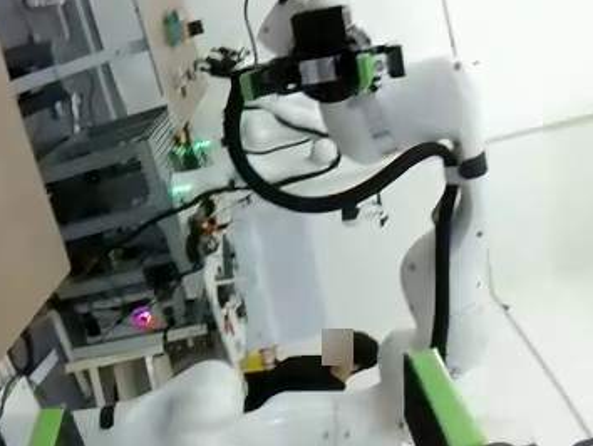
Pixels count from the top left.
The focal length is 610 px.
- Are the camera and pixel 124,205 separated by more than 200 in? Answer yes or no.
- no
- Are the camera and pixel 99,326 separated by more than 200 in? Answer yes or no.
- no
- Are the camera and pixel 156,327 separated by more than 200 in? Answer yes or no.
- no
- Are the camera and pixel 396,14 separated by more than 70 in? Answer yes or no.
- yes
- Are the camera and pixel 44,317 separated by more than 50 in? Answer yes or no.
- yes
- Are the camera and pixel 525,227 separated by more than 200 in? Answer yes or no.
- no
